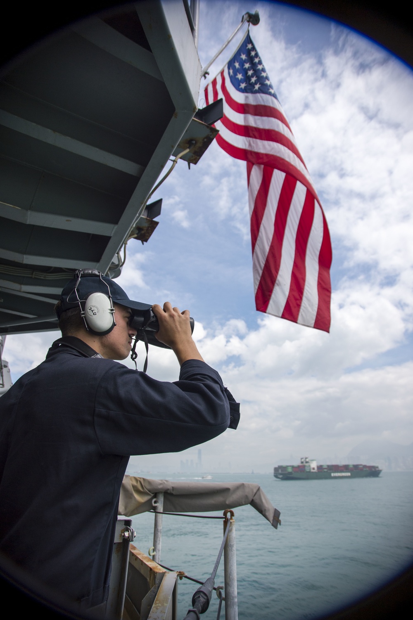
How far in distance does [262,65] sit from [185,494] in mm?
6395

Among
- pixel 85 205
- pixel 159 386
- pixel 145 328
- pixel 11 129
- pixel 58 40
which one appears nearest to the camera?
pixel 159 386

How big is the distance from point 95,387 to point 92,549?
473mm

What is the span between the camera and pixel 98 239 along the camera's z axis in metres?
3.39

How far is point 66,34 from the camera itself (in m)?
1.74

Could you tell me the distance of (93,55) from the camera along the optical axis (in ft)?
6.11

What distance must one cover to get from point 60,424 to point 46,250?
265cm

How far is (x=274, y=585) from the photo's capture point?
16.0 m

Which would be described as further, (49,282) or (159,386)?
(49,282)

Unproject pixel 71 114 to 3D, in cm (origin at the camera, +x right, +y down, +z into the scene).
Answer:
(-87, -126, 221)

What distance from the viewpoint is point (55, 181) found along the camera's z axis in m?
2.69

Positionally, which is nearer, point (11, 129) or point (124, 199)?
point (11, 129)

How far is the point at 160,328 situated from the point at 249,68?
5.90 m

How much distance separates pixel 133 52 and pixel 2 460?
200cm

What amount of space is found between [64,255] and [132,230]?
2.47 ft

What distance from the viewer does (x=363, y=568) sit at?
69.6ft

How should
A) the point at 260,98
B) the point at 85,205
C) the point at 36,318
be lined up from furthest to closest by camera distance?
the point at 260,98, the point at 36,318, the point at 85,205

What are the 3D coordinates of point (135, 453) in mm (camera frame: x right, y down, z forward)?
(-210, 426, 1016)

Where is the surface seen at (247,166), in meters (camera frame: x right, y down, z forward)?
(0.61, -2.17, 5.18)

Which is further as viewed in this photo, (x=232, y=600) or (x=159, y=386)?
(x=232, y=600)

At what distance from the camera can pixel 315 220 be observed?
5.05 meters

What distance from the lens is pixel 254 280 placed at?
190 inches

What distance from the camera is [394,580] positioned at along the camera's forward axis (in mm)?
1046
